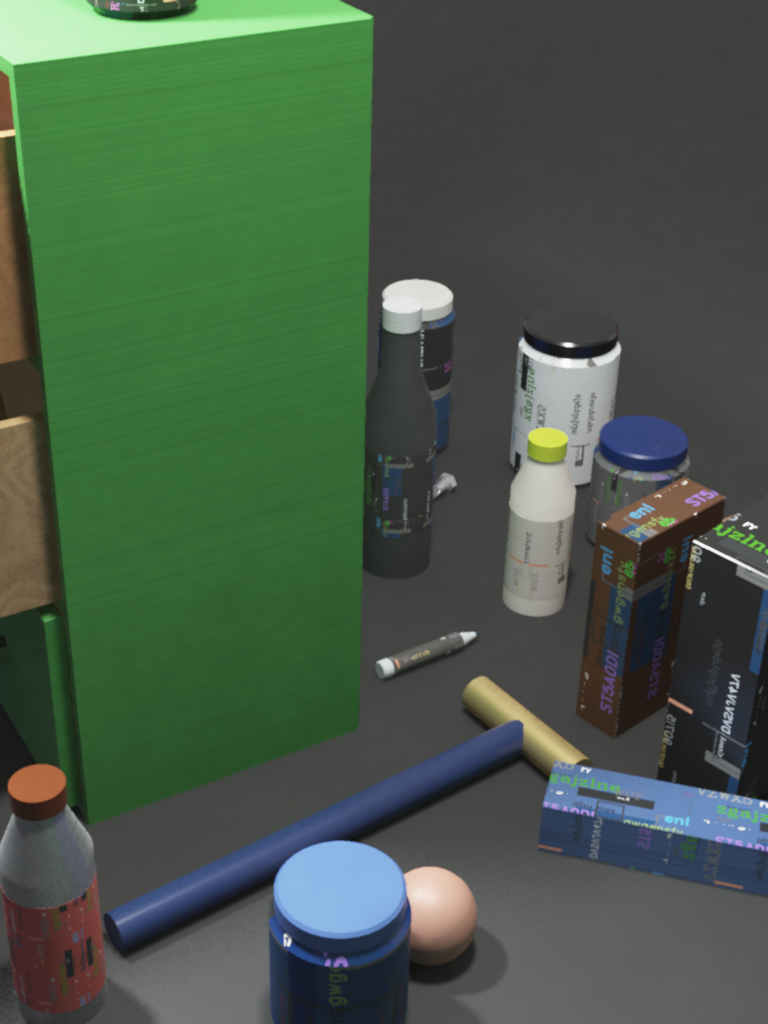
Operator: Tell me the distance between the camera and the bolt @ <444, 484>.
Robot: 139.8 cm
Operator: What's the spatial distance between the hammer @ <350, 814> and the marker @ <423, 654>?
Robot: 19.5 cm
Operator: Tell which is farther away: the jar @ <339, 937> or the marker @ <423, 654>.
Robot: the marker
